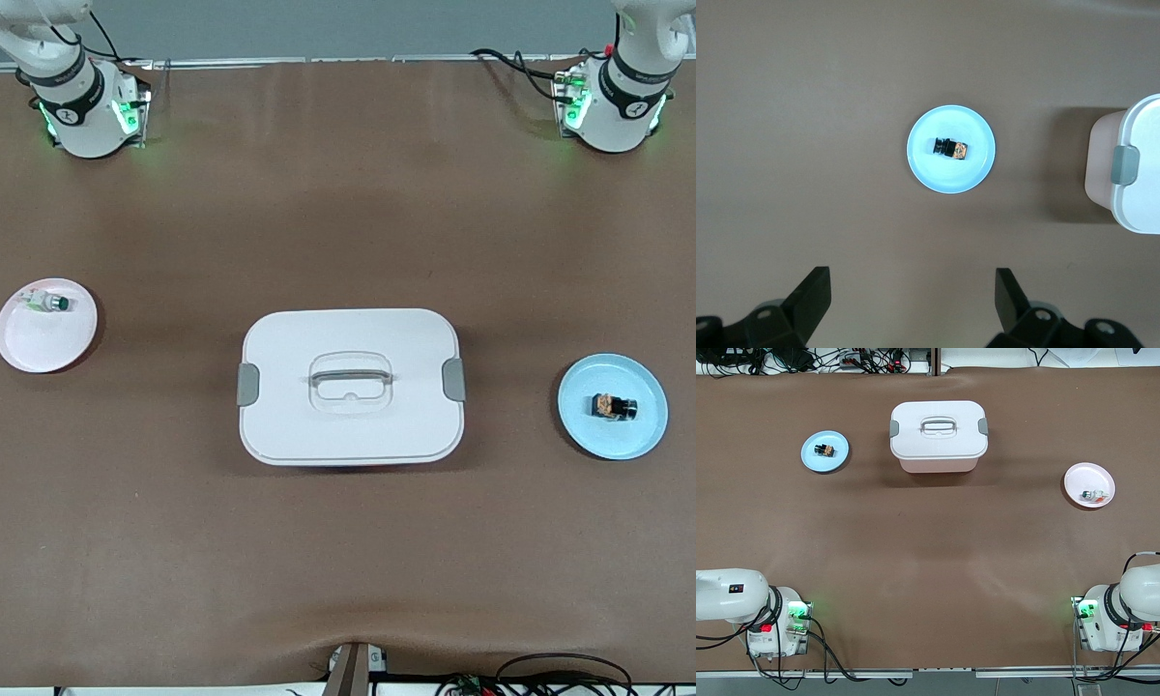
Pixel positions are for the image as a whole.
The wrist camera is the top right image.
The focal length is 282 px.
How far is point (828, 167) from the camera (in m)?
0.611
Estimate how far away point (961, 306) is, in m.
0.664
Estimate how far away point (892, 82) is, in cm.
58.9
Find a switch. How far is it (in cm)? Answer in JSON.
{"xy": [951, 148], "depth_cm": 57.8}
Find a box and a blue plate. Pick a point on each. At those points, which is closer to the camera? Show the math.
Box: at (1139, 195), depth: about 47.2 cm
Blue plate: at (975, 174), depth: about 60.9 cm
Comparison: 47.2 < 60.9
Answer: box
